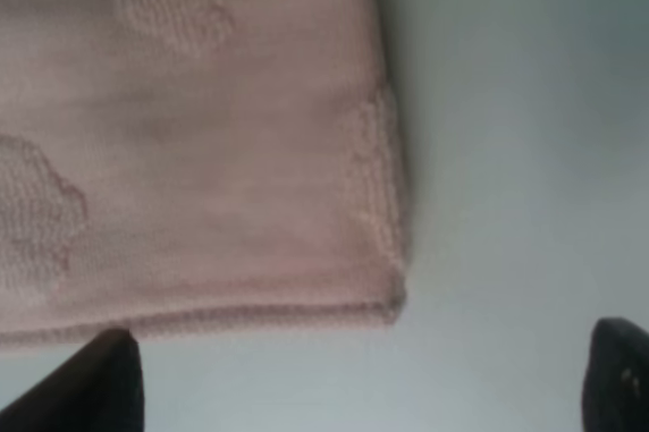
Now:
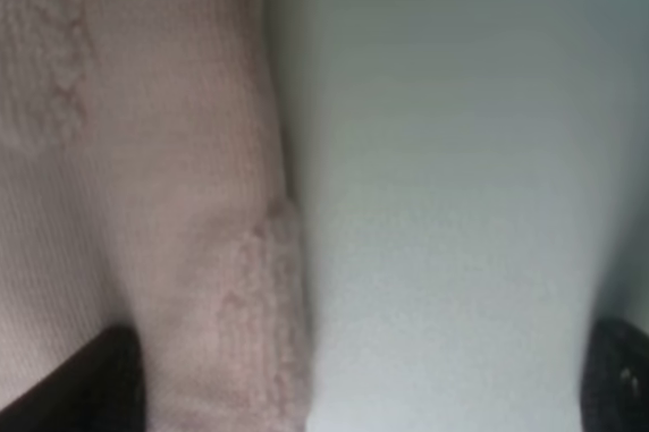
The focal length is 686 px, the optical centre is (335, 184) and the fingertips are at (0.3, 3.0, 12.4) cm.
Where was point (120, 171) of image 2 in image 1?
[263, 63]
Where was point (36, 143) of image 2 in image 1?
[200, 47]
